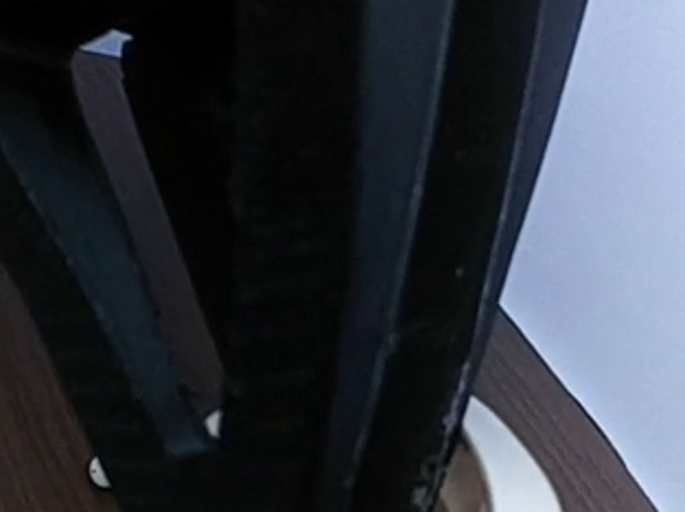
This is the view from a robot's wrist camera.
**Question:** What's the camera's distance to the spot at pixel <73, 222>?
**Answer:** The depth is 0.064 metres.

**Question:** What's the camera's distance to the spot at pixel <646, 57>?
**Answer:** The depth is 0.623 metres.

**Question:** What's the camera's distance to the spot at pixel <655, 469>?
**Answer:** The depth is 0.588 metres.

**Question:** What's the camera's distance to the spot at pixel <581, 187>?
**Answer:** The depth is 0.667 metres.

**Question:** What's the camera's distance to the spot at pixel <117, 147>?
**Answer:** The depth is 0.512 metres.

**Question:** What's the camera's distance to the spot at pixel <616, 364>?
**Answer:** The depth is 0.628 metres.

